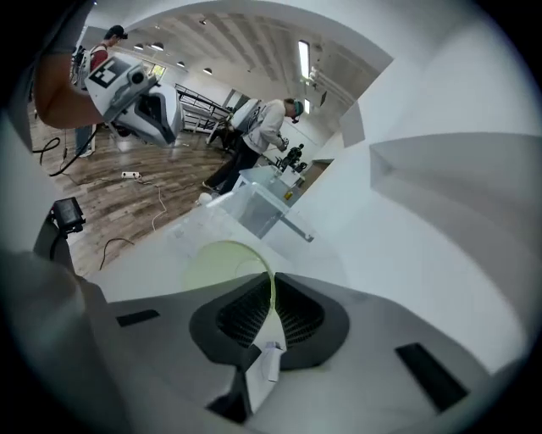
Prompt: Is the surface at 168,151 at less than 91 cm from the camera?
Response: No

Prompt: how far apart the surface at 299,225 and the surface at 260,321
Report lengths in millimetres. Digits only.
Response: 393

